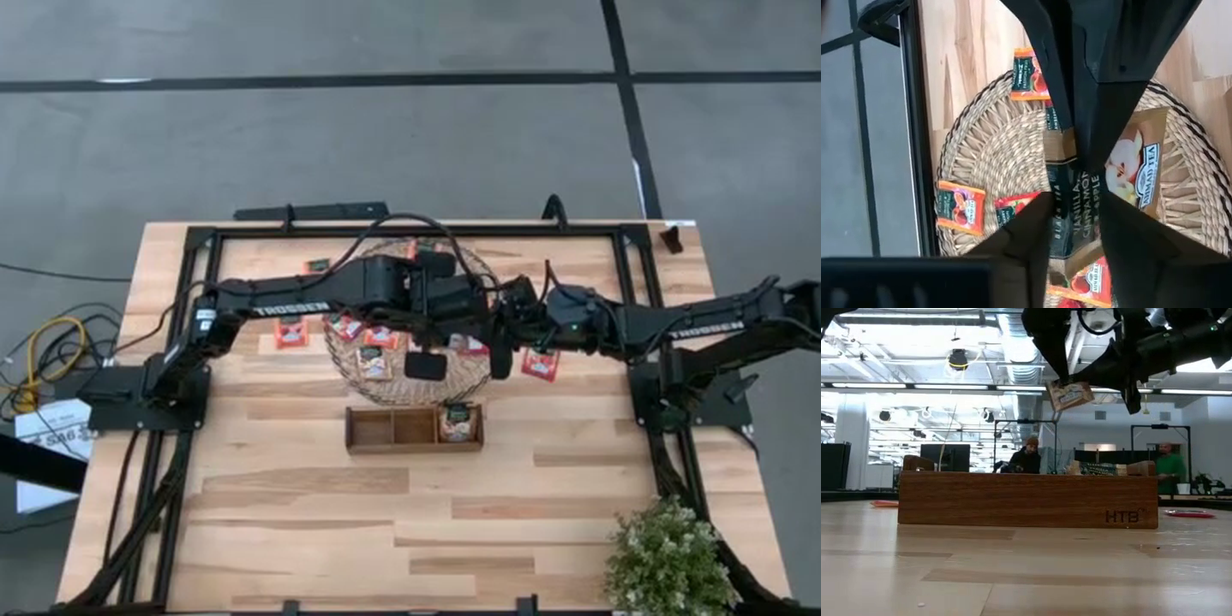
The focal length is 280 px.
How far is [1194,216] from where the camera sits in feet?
0.85

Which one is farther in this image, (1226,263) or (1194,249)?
(1194,249)

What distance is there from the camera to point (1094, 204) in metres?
0.11

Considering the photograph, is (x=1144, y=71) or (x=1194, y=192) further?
(x=1194, y=192)

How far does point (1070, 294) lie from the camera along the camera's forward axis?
1.037 feet

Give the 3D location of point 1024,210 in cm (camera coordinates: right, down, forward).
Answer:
(-0.1, 1.8, 8.7)

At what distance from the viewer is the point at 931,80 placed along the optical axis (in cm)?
42.7

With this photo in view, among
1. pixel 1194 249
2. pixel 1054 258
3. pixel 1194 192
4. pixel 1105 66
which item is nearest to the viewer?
pixel 1194 249

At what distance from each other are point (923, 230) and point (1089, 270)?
0.25 metres

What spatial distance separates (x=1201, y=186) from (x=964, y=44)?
346 mm

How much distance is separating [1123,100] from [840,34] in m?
2.45

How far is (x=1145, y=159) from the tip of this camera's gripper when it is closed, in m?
0.04

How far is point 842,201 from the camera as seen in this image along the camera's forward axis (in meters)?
2.00

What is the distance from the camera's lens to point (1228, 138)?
0.25 m

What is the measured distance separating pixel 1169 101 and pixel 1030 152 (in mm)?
166

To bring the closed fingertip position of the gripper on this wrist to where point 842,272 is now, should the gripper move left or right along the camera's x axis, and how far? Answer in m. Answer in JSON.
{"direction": "left", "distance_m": 0.043}

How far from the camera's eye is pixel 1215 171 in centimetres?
25.2

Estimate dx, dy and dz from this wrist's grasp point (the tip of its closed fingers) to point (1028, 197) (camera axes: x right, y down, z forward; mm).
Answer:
(-17, 32, 231)

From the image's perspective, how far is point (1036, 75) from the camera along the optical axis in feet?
1.08

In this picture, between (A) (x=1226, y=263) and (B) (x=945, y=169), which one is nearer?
(A) (x=1226, y=263)

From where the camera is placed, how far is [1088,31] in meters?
0.08

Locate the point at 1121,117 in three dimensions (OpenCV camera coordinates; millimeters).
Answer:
(33, -13, 93)

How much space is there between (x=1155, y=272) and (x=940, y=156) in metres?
0.39

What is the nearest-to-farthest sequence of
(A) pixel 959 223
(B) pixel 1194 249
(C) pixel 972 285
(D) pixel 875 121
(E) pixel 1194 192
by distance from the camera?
(C) pixel 972 285
(B) pixel 1194 249
(E) pixel 1194 192
(A) pixel 959 223
(D) pixel 875 121

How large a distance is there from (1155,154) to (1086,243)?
0.06m

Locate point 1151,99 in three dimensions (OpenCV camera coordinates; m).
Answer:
(0.130, -0.057, 0.278)

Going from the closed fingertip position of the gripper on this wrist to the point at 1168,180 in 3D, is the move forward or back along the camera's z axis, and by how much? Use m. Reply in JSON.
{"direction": "forward", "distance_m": 0.164}
